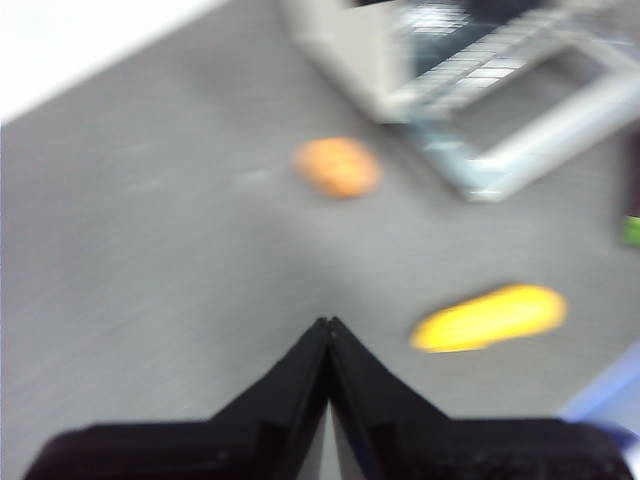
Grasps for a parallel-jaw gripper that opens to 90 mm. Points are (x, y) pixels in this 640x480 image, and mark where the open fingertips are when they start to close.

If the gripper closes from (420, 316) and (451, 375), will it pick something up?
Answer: No

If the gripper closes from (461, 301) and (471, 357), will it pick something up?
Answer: Yes

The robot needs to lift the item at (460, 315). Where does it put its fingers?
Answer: [[467, 297], [493, 354]]

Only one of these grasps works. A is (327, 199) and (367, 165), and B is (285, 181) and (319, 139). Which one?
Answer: A

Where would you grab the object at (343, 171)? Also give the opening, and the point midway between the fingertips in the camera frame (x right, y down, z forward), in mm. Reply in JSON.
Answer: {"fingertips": [[309, 194], [360, 150]], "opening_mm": 87, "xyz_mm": [10, -85, 559]}

